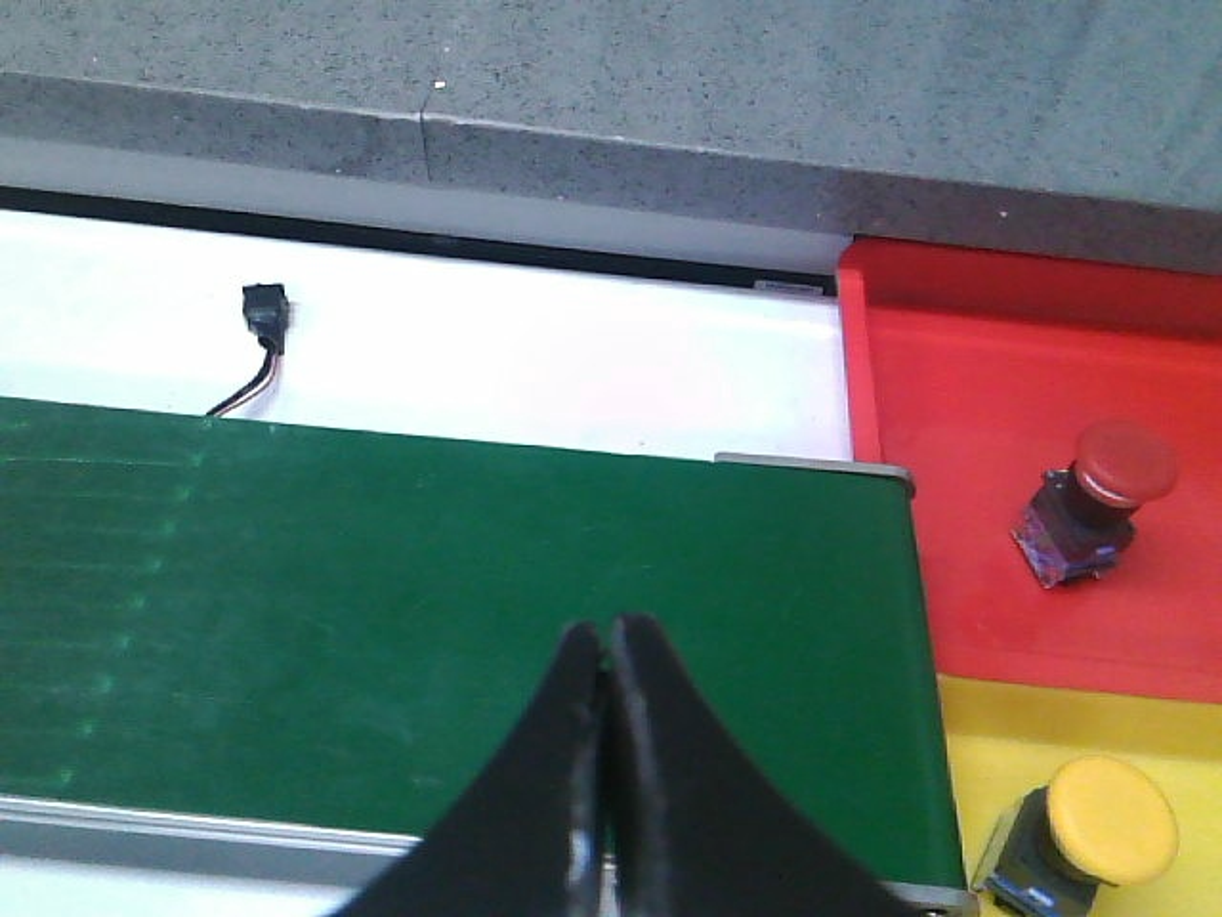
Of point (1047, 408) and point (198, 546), point (198, 546) is higher.
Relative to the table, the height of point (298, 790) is 6.8cm.
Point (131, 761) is 6.9cm above the table.
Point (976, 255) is 4.6cm above the table.
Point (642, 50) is 9.3cm above the table.
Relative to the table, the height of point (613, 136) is 9.3cm.
